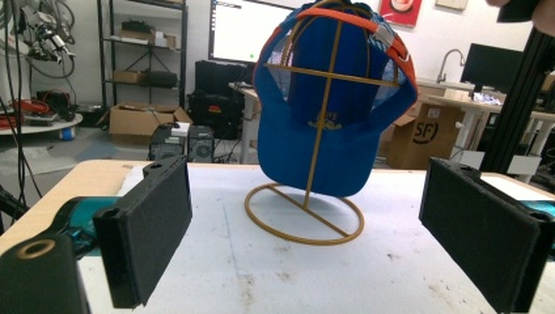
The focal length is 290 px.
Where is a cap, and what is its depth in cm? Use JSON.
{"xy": [327, 131], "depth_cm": 37.4}
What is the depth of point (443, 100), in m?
2.329
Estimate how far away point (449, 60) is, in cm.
338.2
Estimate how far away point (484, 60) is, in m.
2.642
